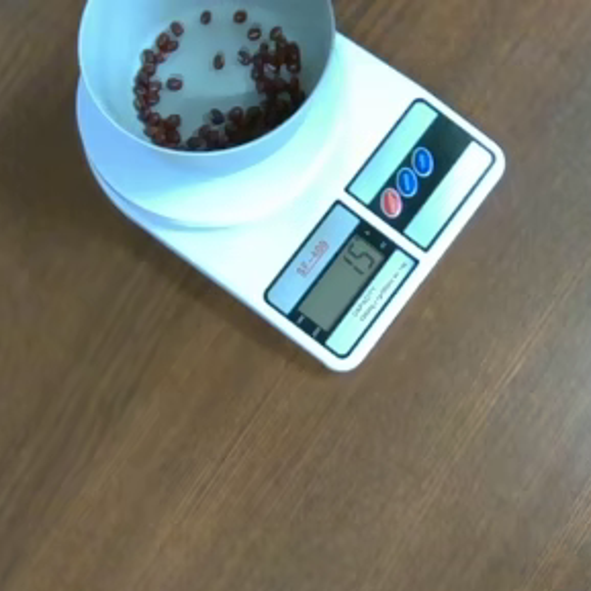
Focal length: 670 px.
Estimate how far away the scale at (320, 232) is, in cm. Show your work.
True span ≈ 15.4 cm
Opposite edges: (191, 265), (354, 45)
Span in pixels = sqrt((354 - 191)^2 + (265 - 45)^2) = 274 px
Depth = focal length * true span / span in pixels = 670 * 15.4 / 274 = 37.7 cm
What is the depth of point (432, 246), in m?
0.36
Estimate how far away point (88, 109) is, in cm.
35.1
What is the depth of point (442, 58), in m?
0.39
